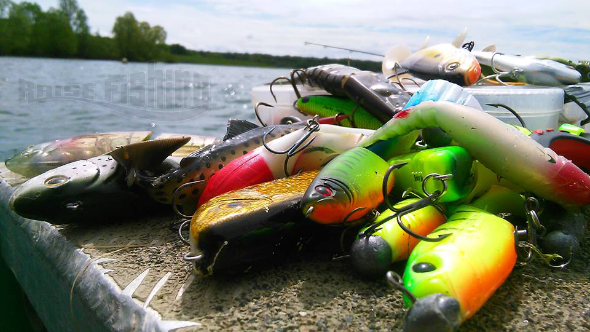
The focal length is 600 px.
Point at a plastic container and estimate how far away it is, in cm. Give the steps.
Location: (523, 104)
Edge pixels: (466, 90), (563, 110)
Apparent span = sqrt((563 - 466)^2 + (110 - 90)^2) = 99 px
True span: about 7.5 cm
Distance = focal length * true span / apparent span = 600 * 7.5 / 99 = 45.5 cm
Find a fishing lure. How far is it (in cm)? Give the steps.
Location: (287, 156)
Edge pixels: (200, 197), (412, 141)
Apparent span = sqrt((412 - 200)^2 + (197 - 141)^2) = 219 px
True span: about 13.5 cm
Distance = focal length * true span / apparent span = 600 * 13.5 / 219 = 37.0 cm
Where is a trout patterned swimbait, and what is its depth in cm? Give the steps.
Location: (209, 164)
Edge pixels: (152, 197), (304, 125)
Apparent span = sqrt((304 - 152)^2 + (197 - 125)^2) = 168 px
True span: about 10.5 cm
Distance = focal length * true span / apparent span = 600 * 10.5 / 168 = 37.5 cm
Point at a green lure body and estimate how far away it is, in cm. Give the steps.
Location: (461, 262)
Edge pixels: (407, 318), (510, 223)
Apparent span = sqrt((510 - 407)^2 + (318 - 223)^2) = 140 px
True span: about 6.2 cm
Distance = focal length * true span / apparent span = 600 * 6.2 / 140 = 26.6 cm
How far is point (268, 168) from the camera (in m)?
0.366
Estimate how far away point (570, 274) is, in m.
0.307
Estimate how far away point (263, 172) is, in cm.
36.4
